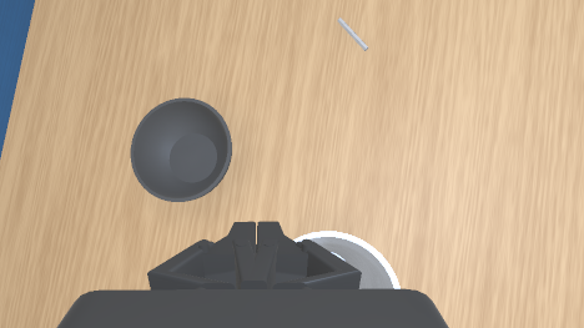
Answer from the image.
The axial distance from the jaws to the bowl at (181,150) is 16.7 centimeters.
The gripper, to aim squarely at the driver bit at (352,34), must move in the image up.
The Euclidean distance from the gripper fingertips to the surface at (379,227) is 15.8 centimeters.
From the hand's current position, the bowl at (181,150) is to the left.
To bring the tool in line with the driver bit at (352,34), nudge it right.
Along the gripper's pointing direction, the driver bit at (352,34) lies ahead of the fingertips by 20.1 centimeters.
